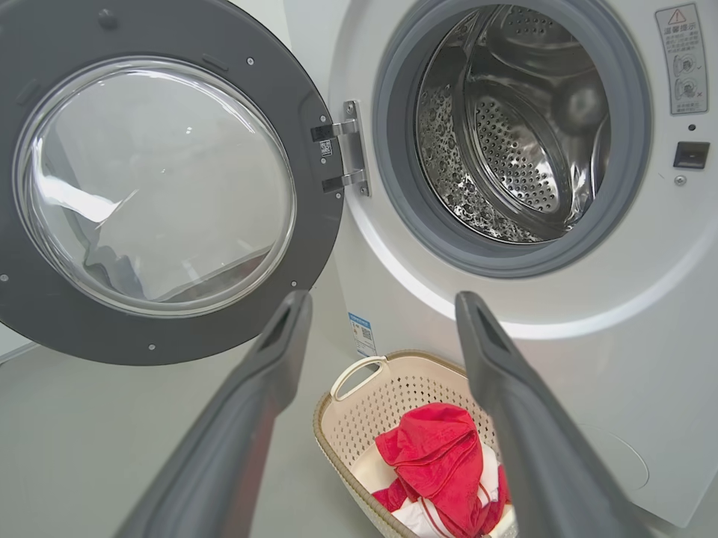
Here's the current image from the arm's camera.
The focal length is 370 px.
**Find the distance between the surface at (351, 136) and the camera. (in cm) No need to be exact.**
56 centimetres

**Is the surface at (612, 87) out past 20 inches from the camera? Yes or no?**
no

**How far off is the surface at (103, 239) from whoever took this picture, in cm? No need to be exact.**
42 centimetres

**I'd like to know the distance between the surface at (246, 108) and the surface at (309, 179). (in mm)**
122 millimetres

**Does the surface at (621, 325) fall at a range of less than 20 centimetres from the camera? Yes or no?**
no

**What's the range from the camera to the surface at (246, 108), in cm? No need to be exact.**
47 centimetres

